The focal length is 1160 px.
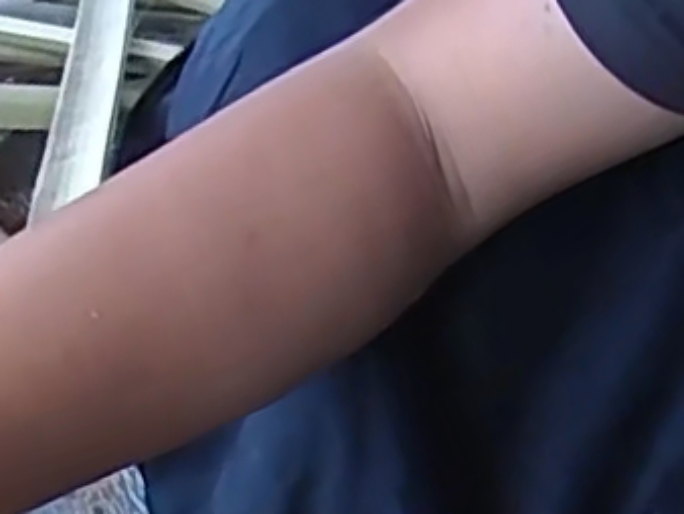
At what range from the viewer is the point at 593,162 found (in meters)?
0.352

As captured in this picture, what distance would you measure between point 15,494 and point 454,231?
15.5cm

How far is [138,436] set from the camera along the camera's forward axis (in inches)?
12.76

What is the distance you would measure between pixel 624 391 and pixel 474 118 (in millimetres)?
132

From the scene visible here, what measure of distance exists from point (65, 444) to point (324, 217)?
0.306ft

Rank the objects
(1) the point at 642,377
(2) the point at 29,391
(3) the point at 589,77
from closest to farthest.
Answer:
(2) the point at 29,391
(3) the point at 589,77
(1) the point at 642,377

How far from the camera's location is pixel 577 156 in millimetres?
347

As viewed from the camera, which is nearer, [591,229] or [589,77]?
[589,77]

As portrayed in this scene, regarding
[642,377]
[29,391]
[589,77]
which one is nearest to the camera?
[29,391]

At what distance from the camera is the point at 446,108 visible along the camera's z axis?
0.340m

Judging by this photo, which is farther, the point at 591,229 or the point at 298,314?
the point at 591,229

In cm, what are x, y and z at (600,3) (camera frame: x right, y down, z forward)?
(6.8, -6.7, 30.3)

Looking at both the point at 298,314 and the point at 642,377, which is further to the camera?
the point at 642,377

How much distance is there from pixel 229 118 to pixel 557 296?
5.85 inches

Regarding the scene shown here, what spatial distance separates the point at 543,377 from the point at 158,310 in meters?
0.169

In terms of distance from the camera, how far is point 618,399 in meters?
0.412

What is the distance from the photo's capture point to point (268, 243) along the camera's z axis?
1.062 feet

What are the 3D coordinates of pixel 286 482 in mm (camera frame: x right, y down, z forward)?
(-19, 77, 400)

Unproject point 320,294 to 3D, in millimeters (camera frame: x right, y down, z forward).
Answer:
(-6, 11, 342)

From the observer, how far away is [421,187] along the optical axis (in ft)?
1.154

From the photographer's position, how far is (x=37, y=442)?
29.4cm

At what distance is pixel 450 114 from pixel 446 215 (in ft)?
0.124

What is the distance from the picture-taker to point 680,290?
0.423 metres
